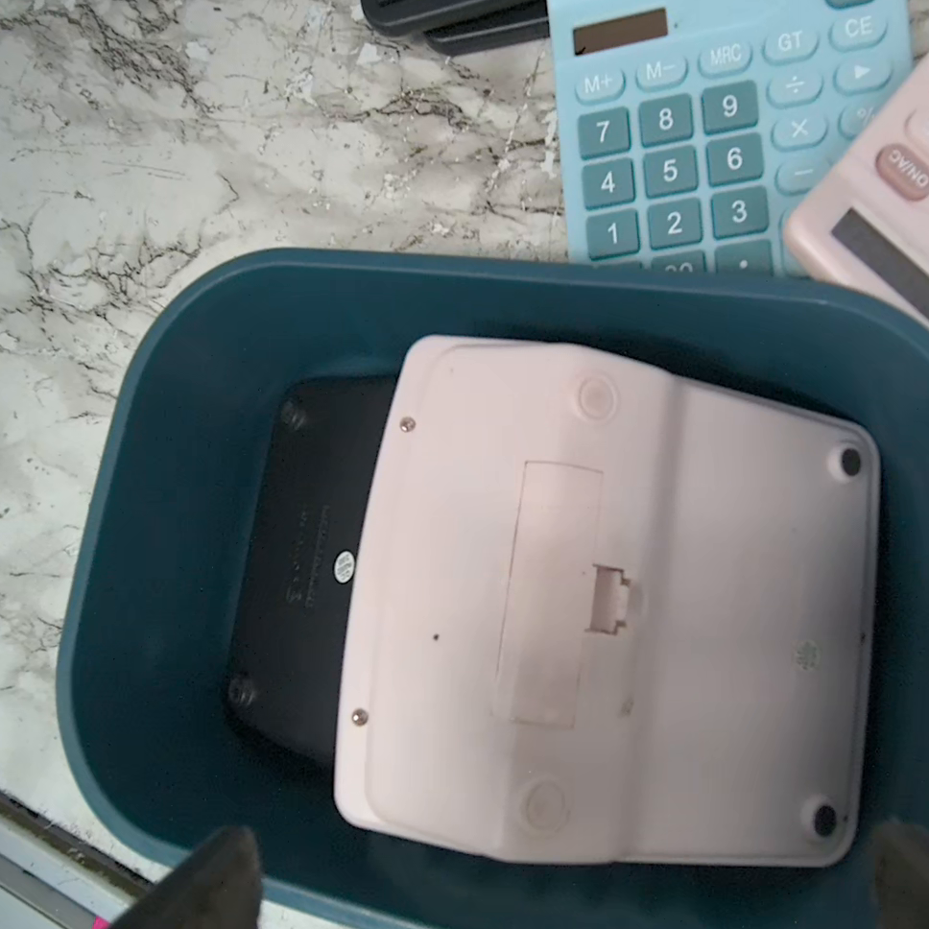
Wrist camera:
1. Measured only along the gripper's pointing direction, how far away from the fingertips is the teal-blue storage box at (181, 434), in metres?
Around 0.137 m to go.
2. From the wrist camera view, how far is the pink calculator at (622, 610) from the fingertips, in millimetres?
The fingertips are 66 mm from the pink calculator at (622, 610).
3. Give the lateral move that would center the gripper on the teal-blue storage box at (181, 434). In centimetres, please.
Roughly 12.4 cm left for the teal-blue storage box at (181, 434).
